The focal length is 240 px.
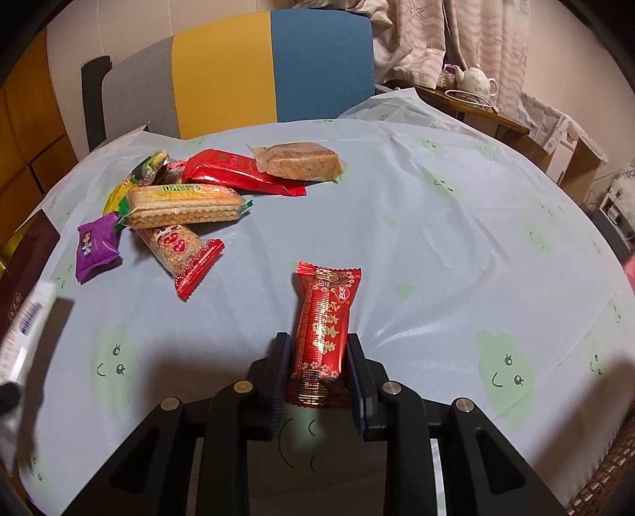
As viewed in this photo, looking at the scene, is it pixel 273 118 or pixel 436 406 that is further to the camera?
pixel 273 118

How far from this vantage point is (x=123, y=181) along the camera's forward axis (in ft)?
0.569

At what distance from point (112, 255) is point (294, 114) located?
833 millimetres

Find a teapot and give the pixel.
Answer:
(476,81)

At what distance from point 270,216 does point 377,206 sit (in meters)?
0.091

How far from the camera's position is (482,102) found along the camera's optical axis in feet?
2.016

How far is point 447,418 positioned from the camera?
2.52 inches

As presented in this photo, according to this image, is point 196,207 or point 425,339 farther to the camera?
point 196,207

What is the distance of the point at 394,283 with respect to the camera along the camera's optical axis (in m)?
0.149

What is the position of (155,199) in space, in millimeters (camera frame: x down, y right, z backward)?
(-54, -112, -137)

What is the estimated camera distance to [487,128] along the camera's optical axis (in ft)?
2.355

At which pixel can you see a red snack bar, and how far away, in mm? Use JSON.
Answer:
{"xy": [324, 329], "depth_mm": 111}

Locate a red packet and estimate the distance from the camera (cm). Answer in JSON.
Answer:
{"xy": [234, 172], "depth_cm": 19.3}

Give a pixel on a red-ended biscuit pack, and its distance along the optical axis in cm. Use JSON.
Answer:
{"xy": [180, 249], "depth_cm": 14.1}

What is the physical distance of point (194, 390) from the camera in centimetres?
10.6

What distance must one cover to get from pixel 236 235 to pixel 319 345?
11.3 centimetres

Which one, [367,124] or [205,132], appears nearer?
[367,124]

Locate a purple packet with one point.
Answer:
[97,247]

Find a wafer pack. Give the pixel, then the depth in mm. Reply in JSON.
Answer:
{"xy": [185, 204], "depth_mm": 149}

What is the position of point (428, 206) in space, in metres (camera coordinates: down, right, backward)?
(-0.064, 0.103, -0.201)

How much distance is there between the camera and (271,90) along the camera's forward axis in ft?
2.210

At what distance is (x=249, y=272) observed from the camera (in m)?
0.155

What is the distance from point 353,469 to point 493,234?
8.52 inches
